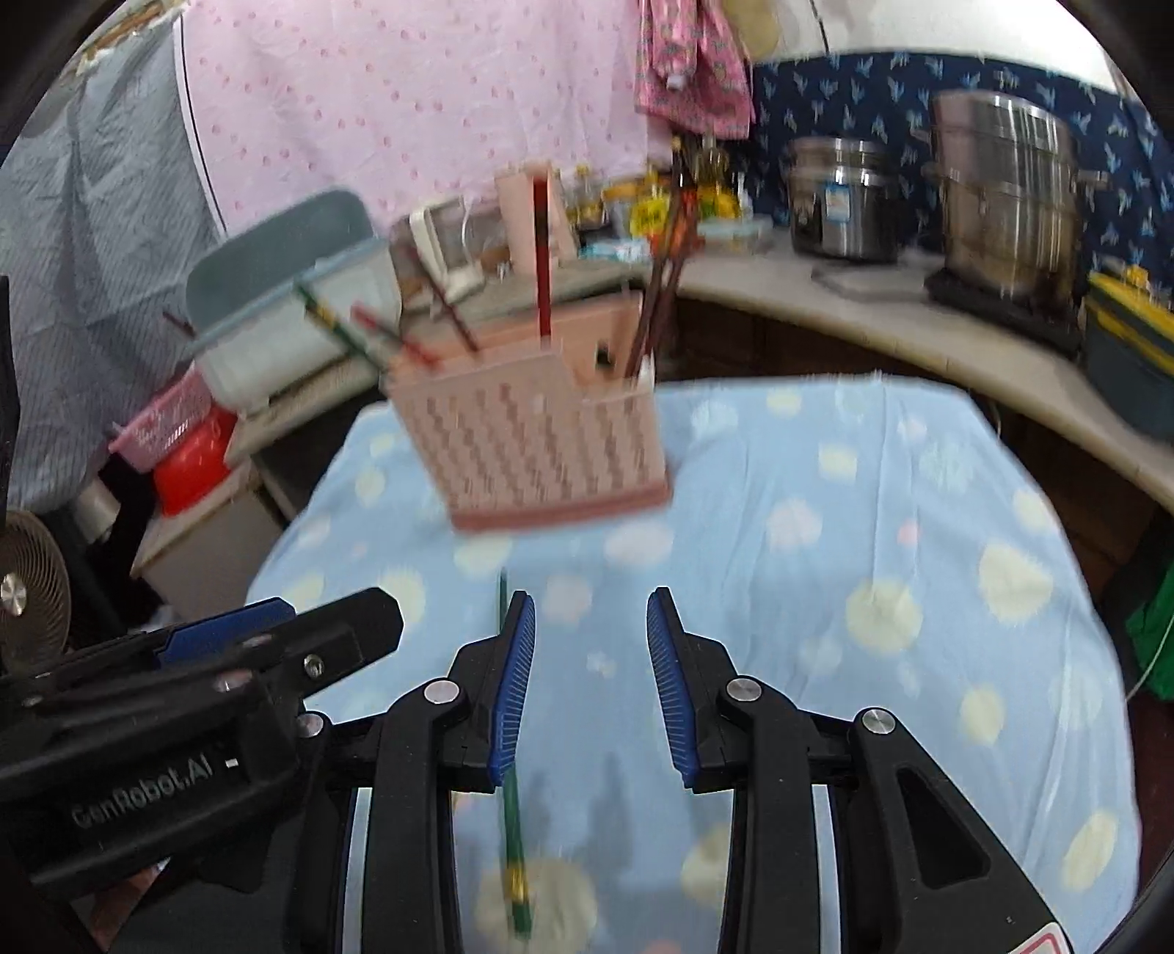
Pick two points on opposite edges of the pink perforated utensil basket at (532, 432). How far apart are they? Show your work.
Real size ≈ 15.6 cm
Edges: (508, 321), (544, 524)
Size in pixels = √((544 − 508)² + (524 − 321)²) = 206 px
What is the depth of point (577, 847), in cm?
17.0
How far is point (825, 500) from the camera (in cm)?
30.3
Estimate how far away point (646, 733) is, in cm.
21.3
